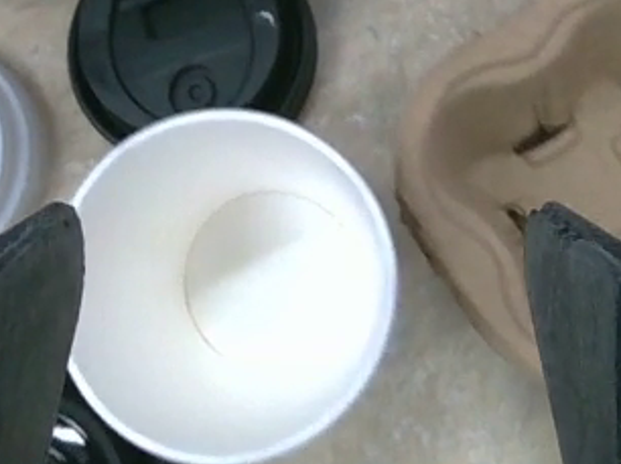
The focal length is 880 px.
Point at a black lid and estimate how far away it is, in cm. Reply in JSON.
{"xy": [191, 27], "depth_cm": 30.1}
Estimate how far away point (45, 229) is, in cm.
12.9
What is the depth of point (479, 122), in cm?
26.1
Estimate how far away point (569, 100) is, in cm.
27.3
